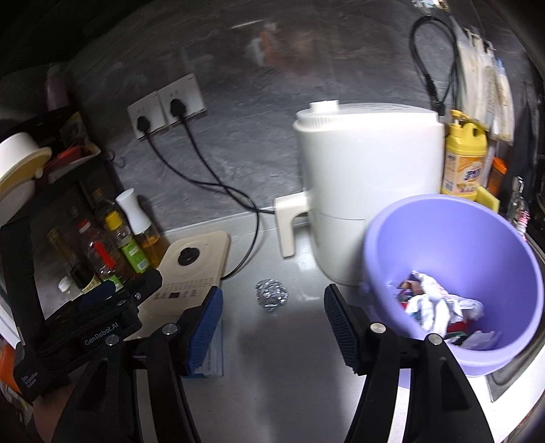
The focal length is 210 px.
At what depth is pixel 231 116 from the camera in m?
0.364

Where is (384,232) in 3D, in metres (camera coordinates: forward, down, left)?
(0.178, -0.001, -0.106)

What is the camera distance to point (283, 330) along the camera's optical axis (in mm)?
288

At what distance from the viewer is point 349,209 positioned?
23.2 cm

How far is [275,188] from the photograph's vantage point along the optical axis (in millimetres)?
462

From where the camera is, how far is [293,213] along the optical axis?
0.329 metres

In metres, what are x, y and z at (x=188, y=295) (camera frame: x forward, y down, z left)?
(0.350, 0.112, 0.153)

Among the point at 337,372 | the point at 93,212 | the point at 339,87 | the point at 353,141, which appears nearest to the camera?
the point at 353,141

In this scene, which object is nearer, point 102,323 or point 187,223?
point 102,323

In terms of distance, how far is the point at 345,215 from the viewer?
0.239 m

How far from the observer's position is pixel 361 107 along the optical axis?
9.08 inches

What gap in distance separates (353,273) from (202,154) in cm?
37.2

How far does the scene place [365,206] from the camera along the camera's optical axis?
0.724ft

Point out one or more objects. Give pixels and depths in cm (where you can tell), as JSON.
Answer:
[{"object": "yellow detergent bottle", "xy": [463, 160]}, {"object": "white air fryer", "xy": [368, 191], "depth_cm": 21.0}, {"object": "barcode", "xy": [212, 358], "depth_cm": 24.8}, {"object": "purple basin", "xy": [453, 245]}]

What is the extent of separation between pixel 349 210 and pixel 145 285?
22.3 cm

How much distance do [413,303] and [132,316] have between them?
0.243 meters

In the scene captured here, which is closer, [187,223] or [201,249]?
[201,249]

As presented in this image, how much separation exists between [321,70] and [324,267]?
0.373 m
